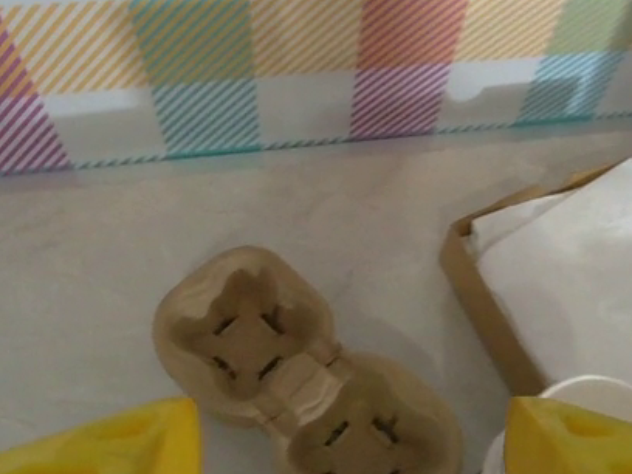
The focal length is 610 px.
Estimate the true distance between point (360,188) and point (140,394). Reply in plain English. -> Roughly 25.2 cm in a straight line.
How do point (370,448) and point (338,256) compare, which is closer to the camera? Reply in plain English. -> Point (370,448) sits closer.
How far is point (338,256) to point (62,352)? Reply in plain English. -> Around 22.7 cm, point to point.
Say whether point (573,101) is located less than 100 cm from the camera that shot this. -> yes
Check whether point (360,188) lies at a greater depth than point (140,394). -> yes
Which one is more distant from the lens: point (62,352) or point (155,432)? Reply in plain English. -> point (62,352)
